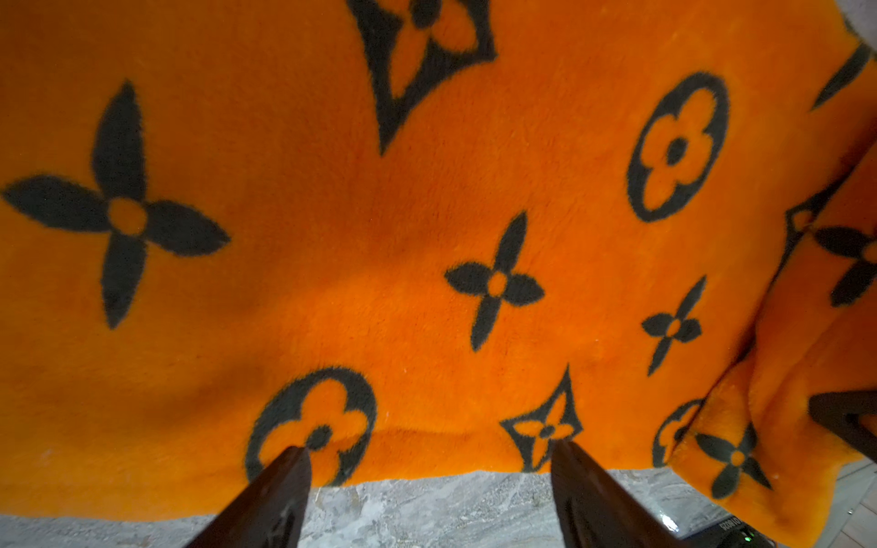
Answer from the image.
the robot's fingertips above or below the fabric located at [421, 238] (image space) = below
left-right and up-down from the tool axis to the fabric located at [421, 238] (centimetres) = 1 left, then 5 up
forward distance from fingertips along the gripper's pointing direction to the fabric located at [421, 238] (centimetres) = 5
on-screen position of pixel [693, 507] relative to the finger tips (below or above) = below
